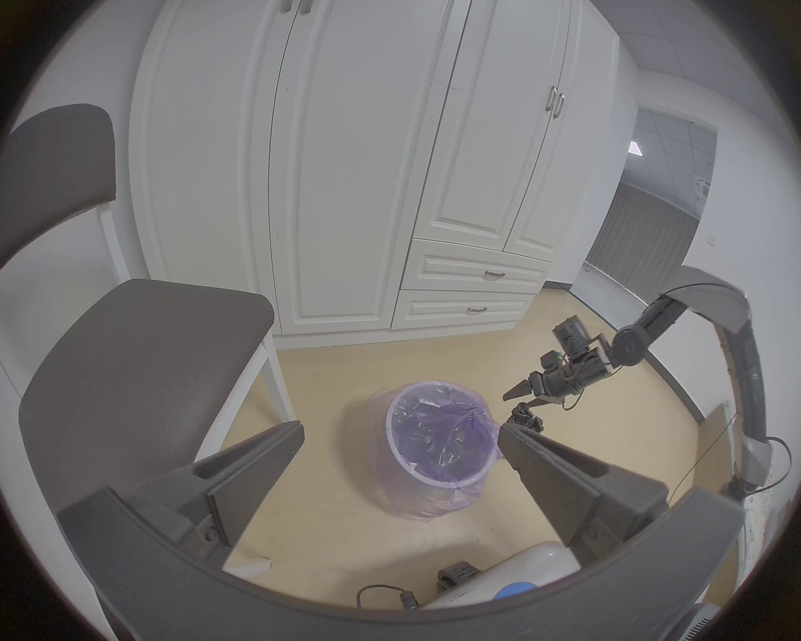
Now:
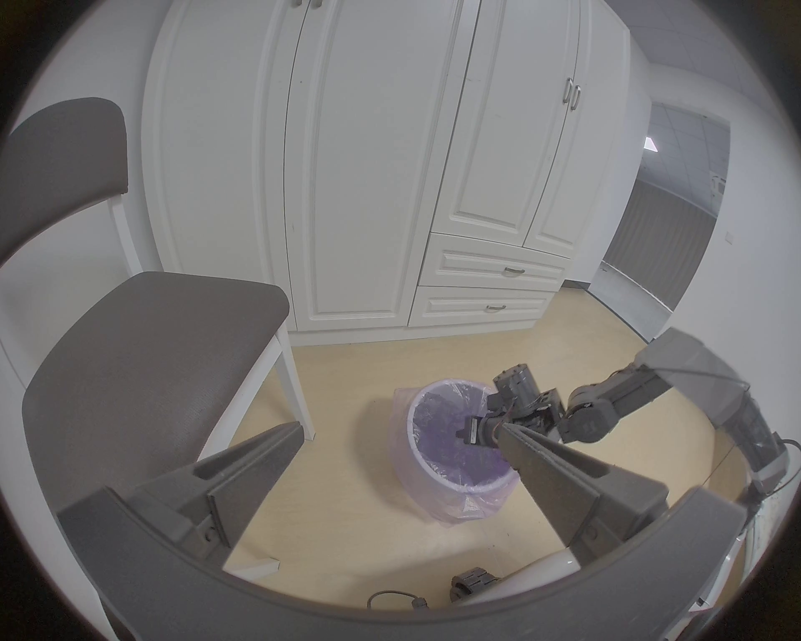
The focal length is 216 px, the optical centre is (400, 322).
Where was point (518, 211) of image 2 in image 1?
[499, 217]
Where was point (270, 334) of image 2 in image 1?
[256, 342]
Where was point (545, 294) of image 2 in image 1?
[526, 296]
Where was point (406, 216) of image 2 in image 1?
[388, 222]
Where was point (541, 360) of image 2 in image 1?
[522, 360]
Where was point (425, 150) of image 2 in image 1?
[408, 158]
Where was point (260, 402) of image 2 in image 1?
[246, 405]
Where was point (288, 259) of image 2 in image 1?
[272, 264]
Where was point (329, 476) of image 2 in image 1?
[316, 476]
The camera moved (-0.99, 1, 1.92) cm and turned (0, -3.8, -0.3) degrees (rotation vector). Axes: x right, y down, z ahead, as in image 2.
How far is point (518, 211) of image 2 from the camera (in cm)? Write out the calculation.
Match in image 1: (499, 217)
Lens distortion: too large to triangulate
Estimated depth ≈ 63.7 cm
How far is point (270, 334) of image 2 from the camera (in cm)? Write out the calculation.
Match in image 1: (256, 342)
Lens distortion: too large to triangulate
Estimated depth ≈ 21.9 cm
